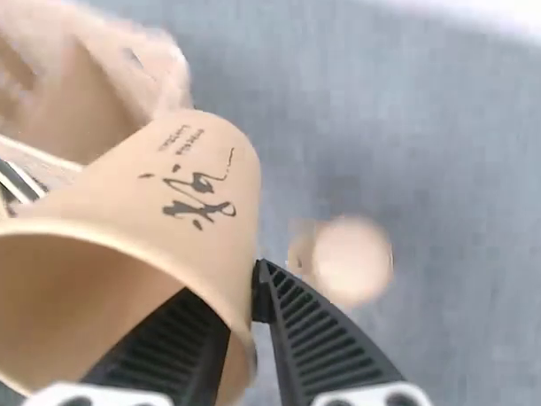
Question: how far between the spot at x=35, y=222 and the spot at x=374, y=112
Measure in cm.
Answer: 34.2 cm

Question: Please report the distance between the lens and the spot at x=192, y=44. Measure in cm.
Answer: 38.9 cm

Question: The spot at x=192, y=44 to the spot at x=279, y=155, how far, in cm?
Answer: 13.9 cm

Question: Determine whether the spot at x=35, y=222 or the spot at x=383, y=228 is closer to the camera.
Answer: The spot at x=35, y=222

Question: Camera distance of the spot at x=279, y=155, in cm?
Answer: 36.5 cm

Question: Is the spot at x=328, y=43 at less than 20 cm from the camera?
Answer: No

Question: What's the distance from my viewpoint to the spot at x=374, y=112, in cm?
Answer: 38.0 cm

Question: Depth to the spot at x=481, y=238, please. Measure in cm.
Answer: 35.4 cm

